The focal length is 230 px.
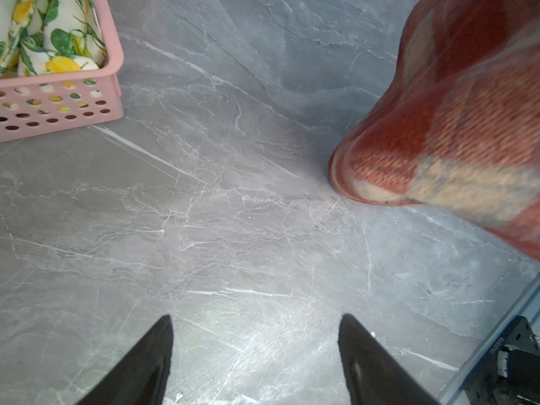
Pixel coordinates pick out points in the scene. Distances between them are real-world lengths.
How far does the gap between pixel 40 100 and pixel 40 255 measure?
0.421 feet

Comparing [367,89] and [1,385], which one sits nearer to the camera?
[1,385]

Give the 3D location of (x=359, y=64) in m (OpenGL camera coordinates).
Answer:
(0.159, 0.231, -0.411)

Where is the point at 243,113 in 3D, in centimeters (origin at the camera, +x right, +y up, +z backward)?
(-3.8, 11.3, -30.4)

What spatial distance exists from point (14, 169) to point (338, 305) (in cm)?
38.2

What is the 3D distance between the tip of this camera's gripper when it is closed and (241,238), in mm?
181

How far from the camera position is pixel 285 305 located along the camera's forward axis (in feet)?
0.919

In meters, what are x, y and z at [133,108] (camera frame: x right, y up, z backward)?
(-0.158, 0.101, -0.251)

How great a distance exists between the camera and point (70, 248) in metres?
0.207

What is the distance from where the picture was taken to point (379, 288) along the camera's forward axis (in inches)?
13.37

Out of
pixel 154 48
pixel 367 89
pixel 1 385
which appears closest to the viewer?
pixel 1 385

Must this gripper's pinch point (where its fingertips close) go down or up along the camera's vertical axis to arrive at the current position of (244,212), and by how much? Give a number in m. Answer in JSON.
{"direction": "up", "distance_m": 0.038}

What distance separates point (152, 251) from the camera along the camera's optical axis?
23.4cm

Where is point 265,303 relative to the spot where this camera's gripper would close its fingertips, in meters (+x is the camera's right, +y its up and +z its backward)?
(0.000, -0.063, -0.176)

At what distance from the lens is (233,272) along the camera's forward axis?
26.3 centimetres

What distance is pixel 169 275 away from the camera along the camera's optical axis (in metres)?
0.236

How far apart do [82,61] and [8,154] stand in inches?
4.88

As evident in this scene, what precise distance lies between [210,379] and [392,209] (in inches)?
13.23

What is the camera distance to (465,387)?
368 mm

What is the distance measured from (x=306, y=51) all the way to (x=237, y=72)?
13.3 cm

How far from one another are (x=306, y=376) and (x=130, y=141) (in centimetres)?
32.6

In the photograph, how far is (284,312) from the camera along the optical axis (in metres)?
0.278

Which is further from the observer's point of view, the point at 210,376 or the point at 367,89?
the point at 367,89

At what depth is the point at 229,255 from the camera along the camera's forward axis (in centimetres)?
26.4

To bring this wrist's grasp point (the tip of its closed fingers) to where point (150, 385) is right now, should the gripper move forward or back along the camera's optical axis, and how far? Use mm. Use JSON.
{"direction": "back", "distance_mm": 23}

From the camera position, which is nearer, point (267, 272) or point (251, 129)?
point (267, 272)

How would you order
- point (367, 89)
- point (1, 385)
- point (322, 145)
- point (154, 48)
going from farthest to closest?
point (367, 89) > point (322, 145) > point (154, 48) > point (1, 385)
